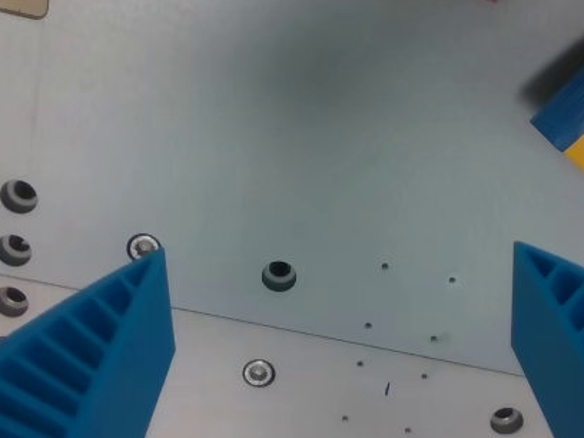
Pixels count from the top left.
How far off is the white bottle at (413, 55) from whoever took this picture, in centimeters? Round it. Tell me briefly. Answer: I don't see a white bottle.
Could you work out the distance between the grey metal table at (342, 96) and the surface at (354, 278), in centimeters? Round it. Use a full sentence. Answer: The direct distance between the grey metal table at (342, 96) and the surface at (354, 278) works out to 10 centimeters.
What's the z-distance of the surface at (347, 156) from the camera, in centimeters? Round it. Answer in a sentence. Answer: The distance from the camera to the surface at (347, 156) comes out to 43 centimeters.
